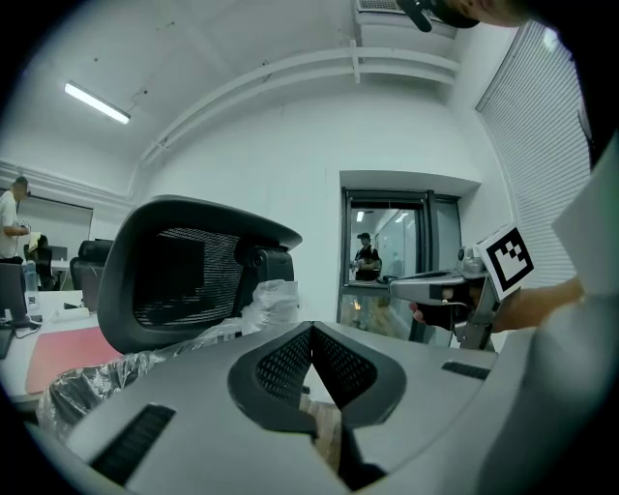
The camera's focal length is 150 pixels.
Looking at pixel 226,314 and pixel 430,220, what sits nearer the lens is pixel 226,314.
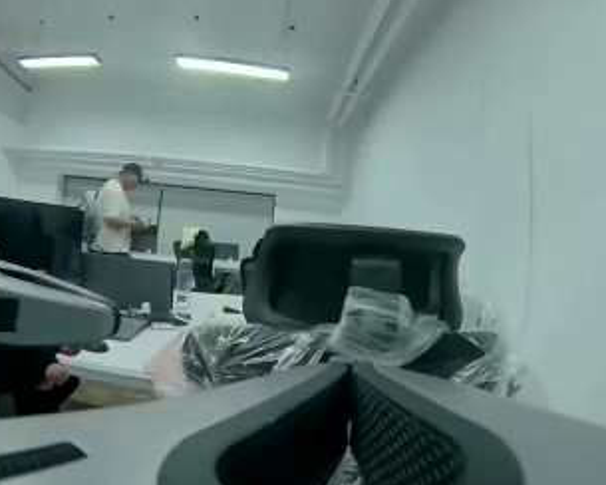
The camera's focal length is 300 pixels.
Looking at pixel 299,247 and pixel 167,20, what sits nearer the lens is pixel 299,247.
